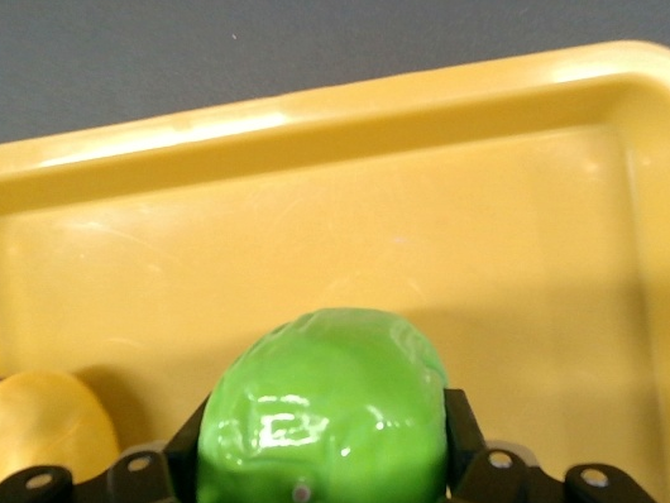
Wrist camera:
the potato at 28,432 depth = 0.180 m.
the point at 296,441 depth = 0.112 m.
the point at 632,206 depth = 0.189 m.
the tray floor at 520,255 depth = 0.200 m.
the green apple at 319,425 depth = 0.113 m.
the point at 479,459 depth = 0.111 m.
